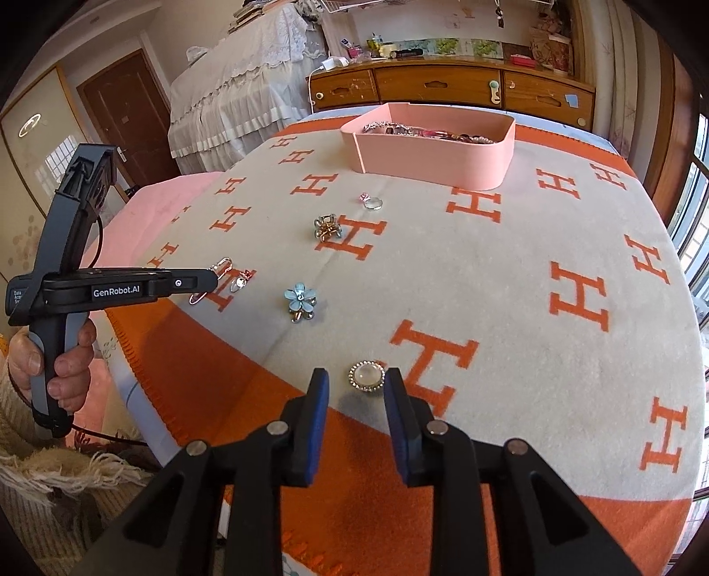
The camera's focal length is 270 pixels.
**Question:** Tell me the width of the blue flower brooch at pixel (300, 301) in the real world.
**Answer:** 19 millimetres.

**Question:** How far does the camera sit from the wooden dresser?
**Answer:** 691 millimetres.

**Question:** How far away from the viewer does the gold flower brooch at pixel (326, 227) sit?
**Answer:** 202 millimetres.

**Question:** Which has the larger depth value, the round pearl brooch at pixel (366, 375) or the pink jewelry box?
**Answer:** The pink jewelry box.

